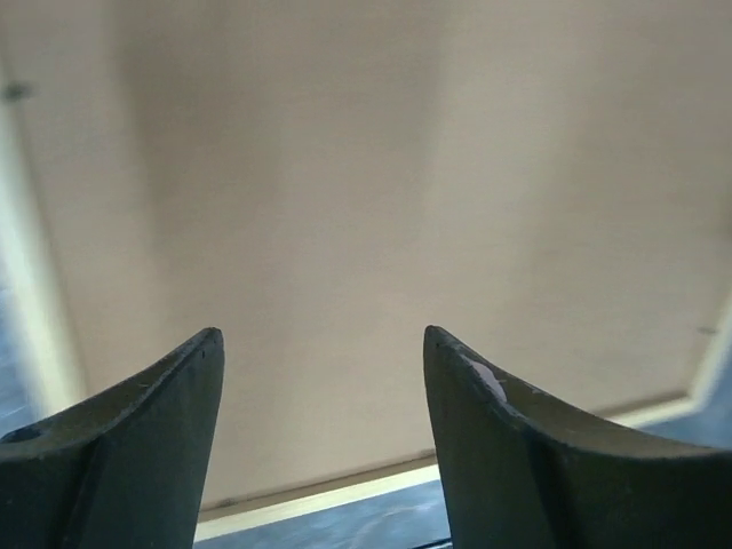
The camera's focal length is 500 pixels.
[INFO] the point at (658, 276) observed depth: 342 millimeters.
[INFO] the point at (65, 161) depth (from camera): 179 millimeters.
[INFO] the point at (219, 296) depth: 223 millimeters.
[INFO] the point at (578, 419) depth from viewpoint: 83 millimeters.
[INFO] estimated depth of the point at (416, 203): 241 millimeters.
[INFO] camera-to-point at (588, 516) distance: 57 millimeters.
